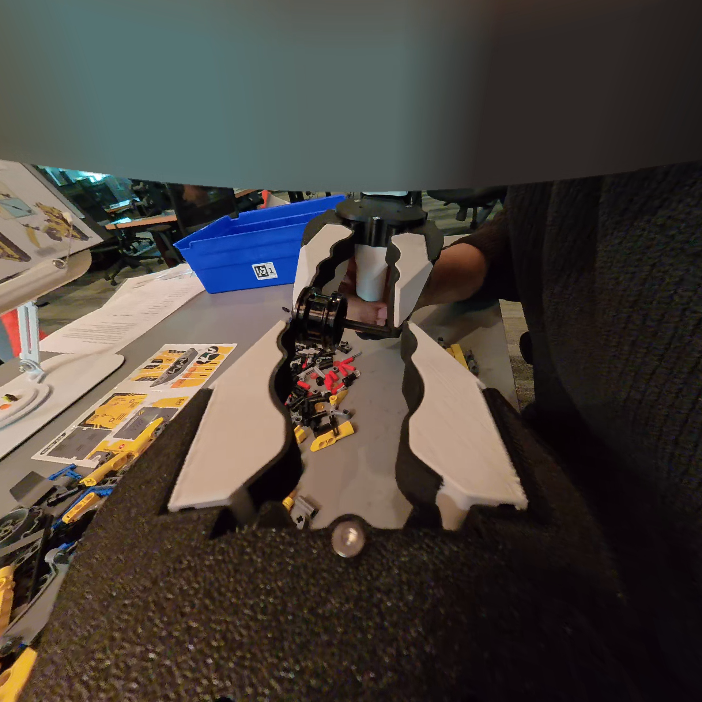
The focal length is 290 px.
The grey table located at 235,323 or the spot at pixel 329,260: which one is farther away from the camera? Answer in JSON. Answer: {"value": "grey table located at 235,323"}
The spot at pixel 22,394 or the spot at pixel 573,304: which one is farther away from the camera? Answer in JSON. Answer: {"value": "spot at pixel 22,394"}
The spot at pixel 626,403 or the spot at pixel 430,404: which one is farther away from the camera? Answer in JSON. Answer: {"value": "spot at pixel 626,403"}
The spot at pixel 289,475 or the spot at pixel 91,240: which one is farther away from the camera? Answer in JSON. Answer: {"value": "spot at pixel 91,240"}
